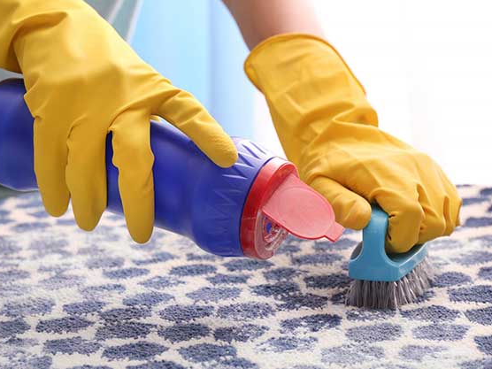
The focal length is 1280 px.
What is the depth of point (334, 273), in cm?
94.6
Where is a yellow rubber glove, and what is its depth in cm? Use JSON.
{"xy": [349, 143], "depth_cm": 94.2}
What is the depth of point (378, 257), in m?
0.864
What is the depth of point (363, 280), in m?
0.872
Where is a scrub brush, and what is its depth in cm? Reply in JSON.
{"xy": [386, 270], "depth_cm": 86.2}
